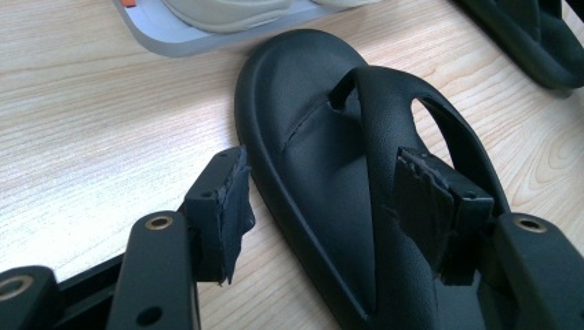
Question: Figure out whether the strap near (384, 124) or the spot at pixel (212, 195) is nearer the camera.
Answer: The spot at pixel (212, 195).

Question: How far does the camera sit from the spot at pixel (123, 90)?
Answer: 164mm.

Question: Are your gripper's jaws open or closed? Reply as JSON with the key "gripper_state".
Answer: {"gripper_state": "open"}

Question: What is the depth value of the spot at pixel (40, 61)?
Answer: 155mm.

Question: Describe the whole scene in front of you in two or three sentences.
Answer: A black thong-style sandal lies on a light wood-grain surface, with the two dark gripper jaws in front of it. Part of a pale grey tray or rack with an off-white item on it shows at the top edge. Part of another black item, which looks like a second sandal, is visible in the upper right corner.

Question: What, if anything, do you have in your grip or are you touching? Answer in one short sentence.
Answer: The jaws are apart with nothing clearly gripped, though the right one overlaps the black sandal's strap in view and may be touching it.

